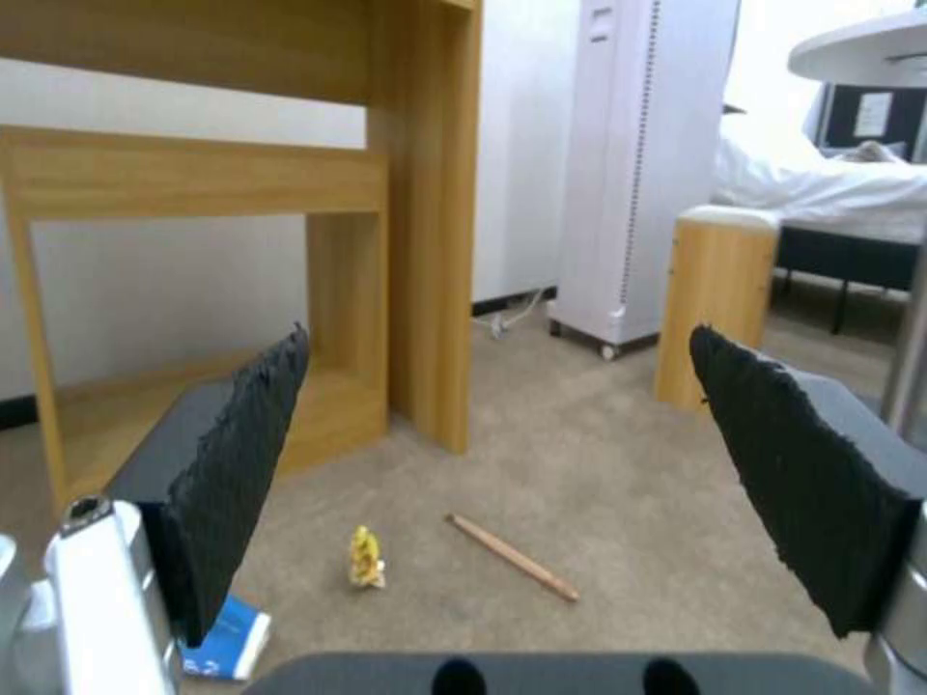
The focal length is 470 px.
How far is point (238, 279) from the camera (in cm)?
126.6
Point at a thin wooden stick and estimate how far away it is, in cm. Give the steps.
Position in the image: (511, 556)
Opposite edges: (448, 514), (578, 599)
Size in the image = √((578 - 448)² + (599 - 514)²) = 155 px
True size ≈ 25.2 cm
Distance = focal length × true size / size in the image = 470 × 25.2 / 155 = 76.4 cm
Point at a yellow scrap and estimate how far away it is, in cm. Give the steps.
Position in the image: (366, 556)
Opposite edges: (367, 527), (367, 588)
Size in the image = 588 - 527 = 61 px
True size ≈ 9.3 cm
Distance = focal length × true size / size in the image = 470 × 9.3 / 61 = 71.7 cm
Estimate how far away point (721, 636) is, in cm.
65.9
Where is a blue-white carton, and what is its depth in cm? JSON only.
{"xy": [227, 643], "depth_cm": 56.9}
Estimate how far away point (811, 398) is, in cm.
9.1
